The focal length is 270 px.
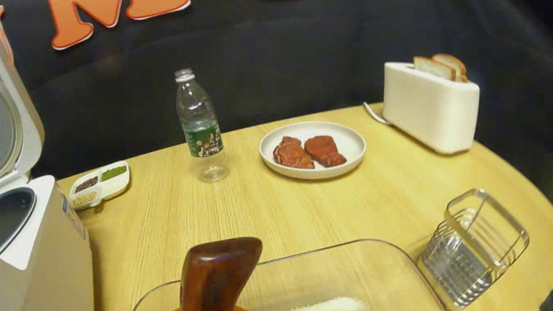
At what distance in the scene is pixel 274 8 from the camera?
22.14 inches

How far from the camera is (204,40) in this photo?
1.819 ft

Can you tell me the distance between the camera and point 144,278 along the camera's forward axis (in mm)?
265

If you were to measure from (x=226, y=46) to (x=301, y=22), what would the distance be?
207mm

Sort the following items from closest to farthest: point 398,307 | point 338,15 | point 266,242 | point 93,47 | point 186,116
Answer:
1. point 398,307
2. point 266,242
3. point 186,116
4. point 93,47
5. point 338,15

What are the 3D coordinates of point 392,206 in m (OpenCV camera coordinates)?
(0.172, 0.075, 0.352)

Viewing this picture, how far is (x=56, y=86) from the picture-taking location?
466 mm

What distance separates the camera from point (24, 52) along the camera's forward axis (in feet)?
1.231

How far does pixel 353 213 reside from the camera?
35.0 centimetres

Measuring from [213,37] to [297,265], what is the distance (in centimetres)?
56.4

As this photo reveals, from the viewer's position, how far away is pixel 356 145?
0.493m

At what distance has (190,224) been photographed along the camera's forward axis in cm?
35.9

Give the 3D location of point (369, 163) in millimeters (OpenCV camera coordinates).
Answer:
(172, 11, 461)

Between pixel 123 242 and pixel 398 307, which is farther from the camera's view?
pixel 123 242

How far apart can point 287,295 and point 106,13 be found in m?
0.696

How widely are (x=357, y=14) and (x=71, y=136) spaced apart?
87.8 cm

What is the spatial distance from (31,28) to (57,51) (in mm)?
115

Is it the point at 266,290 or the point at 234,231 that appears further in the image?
the point at 234,231

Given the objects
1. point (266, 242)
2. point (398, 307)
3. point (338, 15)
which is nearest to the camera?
point (398, 307)

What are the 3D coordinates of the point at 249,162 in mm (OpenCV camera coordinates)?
(-52, 15, 509)

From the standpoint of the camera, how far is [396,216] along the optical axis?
1.092ft

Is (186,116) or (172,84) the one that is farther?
(172,84)

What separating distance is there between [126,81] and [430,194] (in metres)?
0.677
